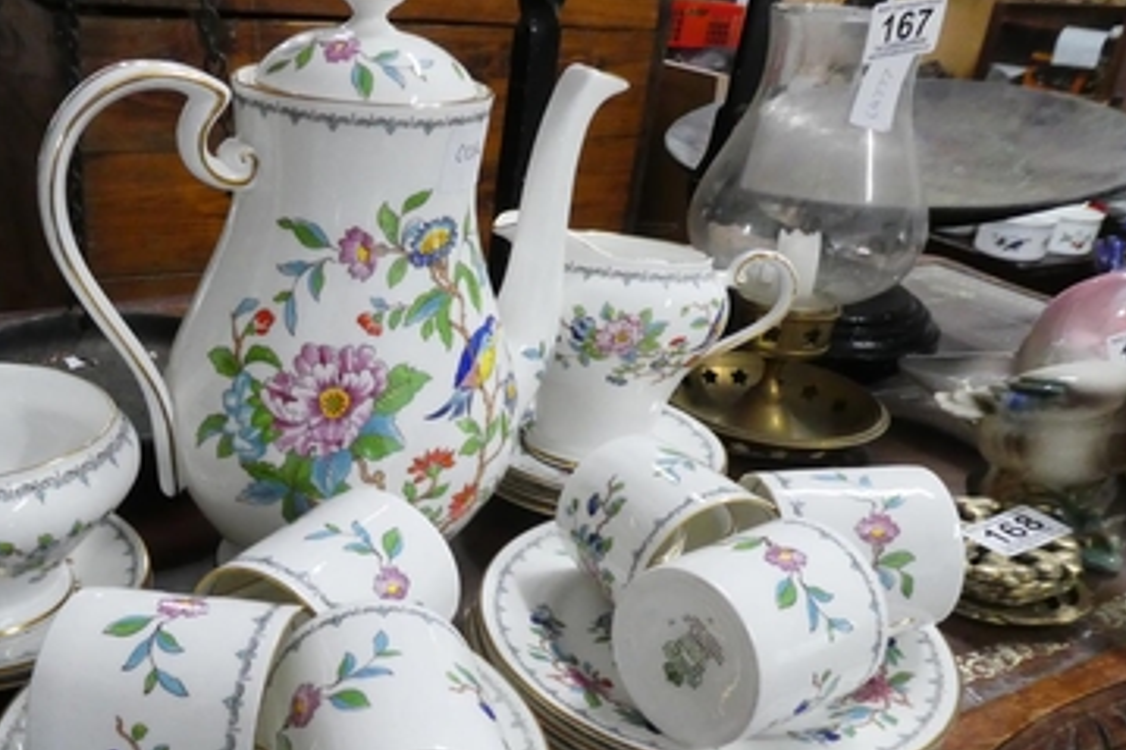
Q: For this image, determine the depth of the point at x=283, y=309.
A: That's 57.6 centimetres.
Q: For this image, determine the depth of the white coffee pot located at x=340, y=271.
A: That's 57.1 centimetres.
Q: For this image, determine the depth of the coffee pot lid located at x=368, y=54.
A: That's 55.3 centimetres.
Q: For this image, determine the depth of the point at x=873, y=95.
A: That's 82.3 centimetres.
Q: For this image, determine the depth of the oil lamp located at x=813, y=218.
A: That's 89.1 centimetres.
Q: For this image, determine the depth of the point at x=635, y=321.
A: That's 69.3 centimetres.
